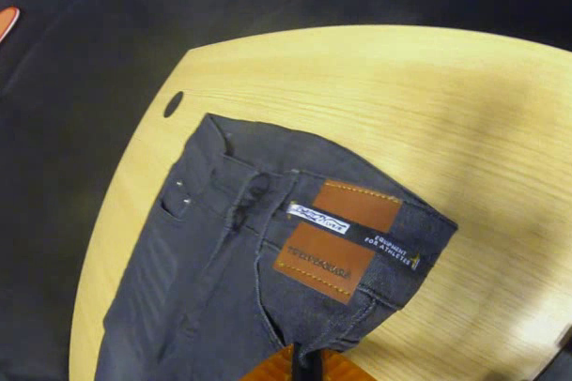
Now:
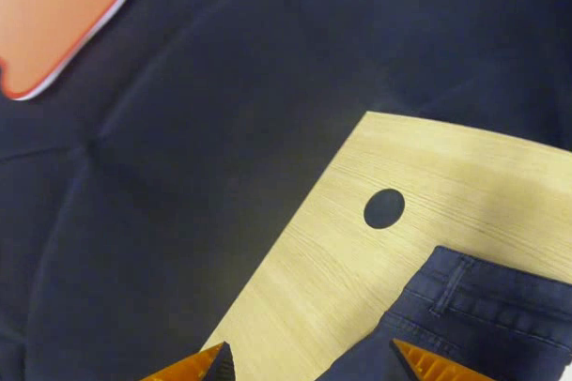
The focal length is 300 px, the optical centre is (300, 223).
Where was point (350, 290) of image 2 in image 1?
[153, 163]
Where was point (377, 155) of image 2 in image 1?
[188, 74]
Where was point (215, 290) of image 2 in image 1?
[84, 190]
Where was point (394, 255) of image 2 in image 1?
[175, 132]
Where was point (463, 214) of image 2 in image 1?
[211, 93]
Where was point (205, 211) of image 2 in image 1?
[68, 130]
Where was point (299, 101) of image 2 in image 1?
[124, 51]
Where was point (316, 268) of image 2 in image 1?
[141, 158]
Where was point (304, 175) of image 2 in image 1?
[136, 99]
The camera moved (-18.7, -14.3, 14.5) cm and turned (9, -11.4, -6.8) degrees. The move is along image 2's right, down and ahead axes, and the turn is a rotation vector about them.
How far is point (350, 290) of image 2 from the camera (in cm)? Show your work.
Same point in image 1: (153, 163)
Lens distortion: too large to triangulate
Depth ~ 32.6 cm
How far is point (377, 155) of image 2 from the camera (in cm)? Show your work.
Same point in image 1: (188, 74)
Lens distortion: too large to triangulate
Depth ~ 39.8 cm
